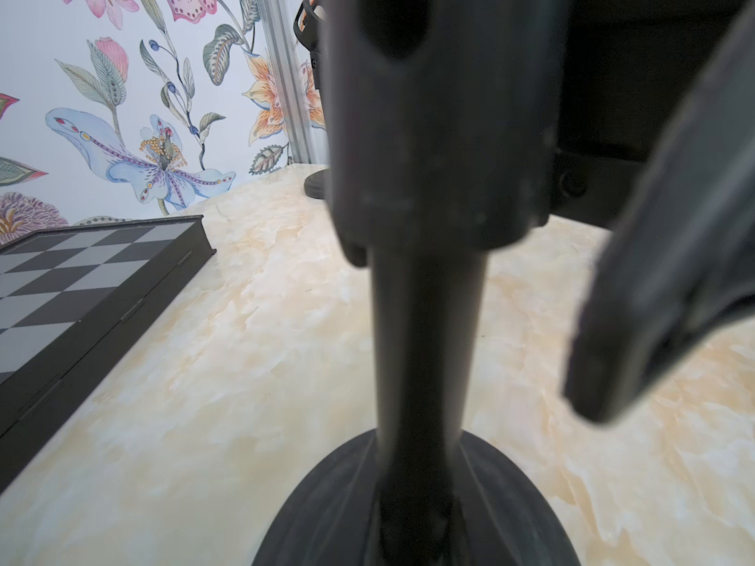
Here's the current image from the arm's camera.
The approach depth from the fingertips to the chessboard near (69, 291) is about 122 millimetres.
The camera is separated from the checkered board near (41, 291) by 212 millimetres.
The side-to-side move that centers the gripper on the checkered board near (41, 291) is 251 millimetres to the left.
To be in line with the chessboard near (69, 291), the fingertips should slide 231 millimetres to the left.
